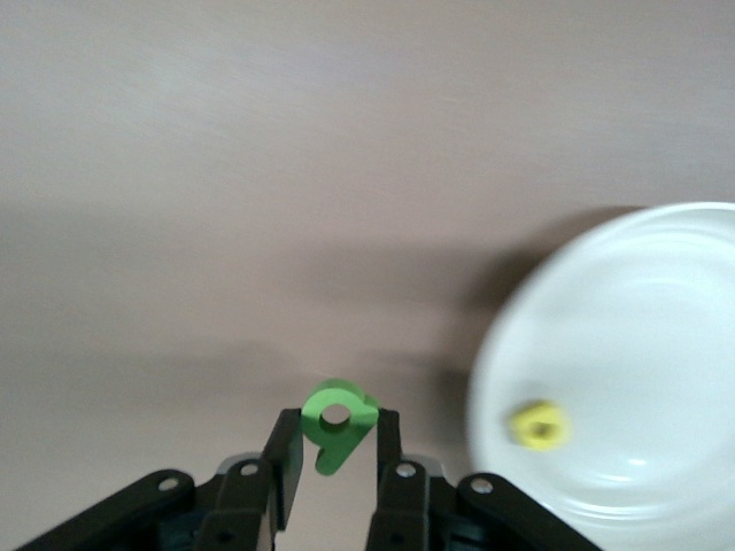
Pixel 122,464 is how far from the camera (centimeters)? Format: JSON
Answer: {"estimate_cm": 24.3}
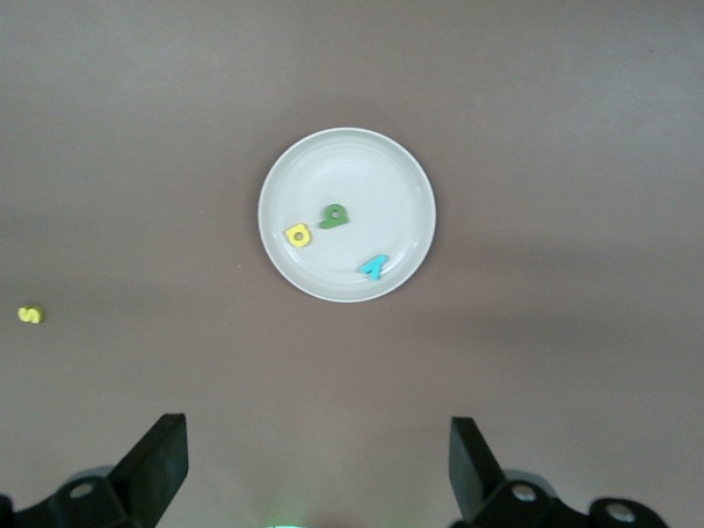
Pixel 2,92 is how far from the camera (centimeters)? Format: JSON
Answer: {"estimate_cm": 49.5}
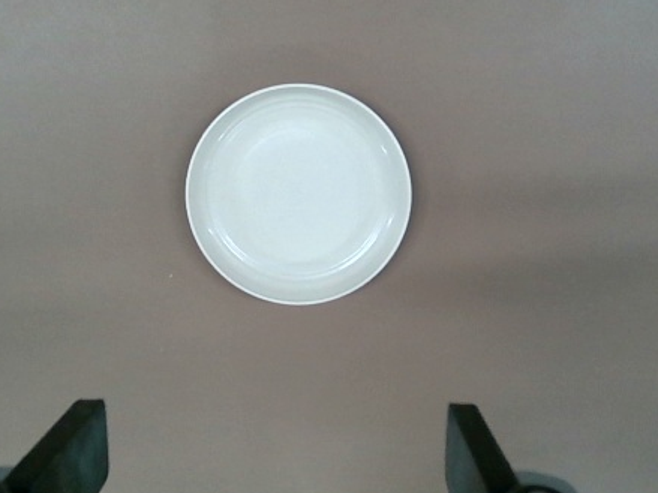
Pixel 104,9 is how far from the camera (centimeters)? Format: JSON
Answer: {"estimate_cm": 48.2}
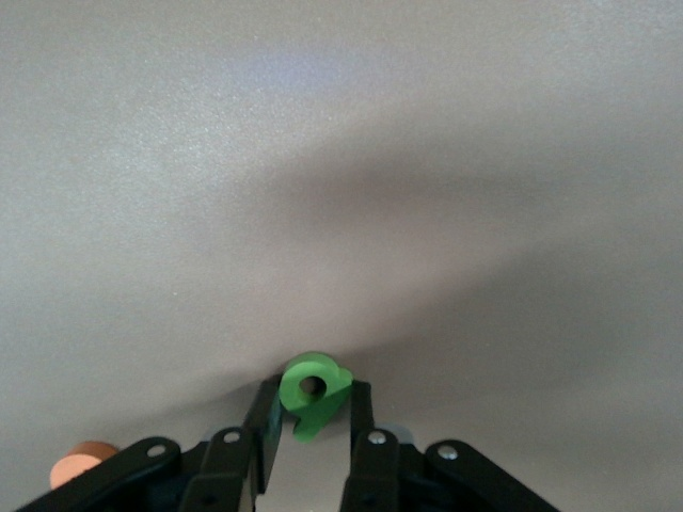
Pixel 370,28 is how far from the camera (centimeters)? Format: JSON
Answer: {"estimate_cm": 13.5}
